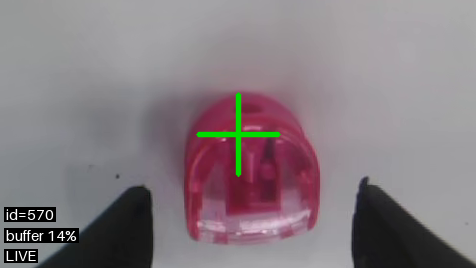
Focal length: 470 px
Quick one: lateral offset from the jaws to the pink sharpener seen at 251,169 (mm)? Left: 1mm
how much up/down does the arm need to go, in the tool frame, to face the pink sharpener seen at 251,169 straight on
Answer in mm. Up: 12mm
